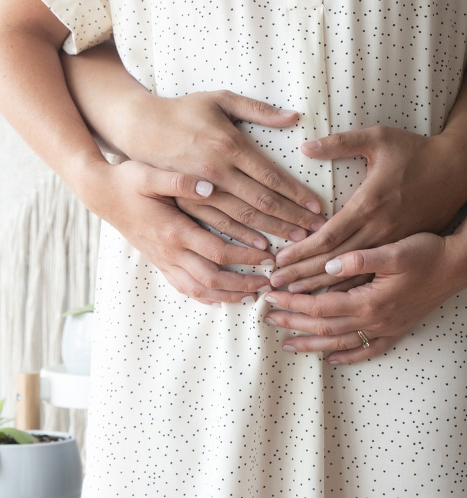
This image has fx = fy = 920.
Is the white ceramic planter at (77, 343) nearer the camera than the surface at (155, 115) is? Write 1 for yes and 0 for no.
0

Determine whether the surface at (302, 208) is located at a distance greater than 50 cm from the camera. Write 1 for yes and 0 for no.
1

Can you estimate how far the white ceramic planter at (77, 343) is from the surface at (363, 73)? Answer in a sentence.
The real-world distance between the surface at (363, 73) and the white ceramic planter at (77, 343) is approximately 76.3 cm.

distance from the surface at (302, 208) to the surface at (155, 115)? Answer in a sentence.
Going straight from the surface at (302, 208) to the surface at (155, 115) covers 14.1 cm.

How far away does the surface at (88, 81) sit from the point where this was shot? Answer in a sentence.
The camera sees the surface at (88, 81) at a depth of 80.8 cm.

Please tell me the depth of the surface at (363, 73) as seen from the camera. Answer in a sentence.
The surface at (363, 73) is at a depth of 73.4 cm.

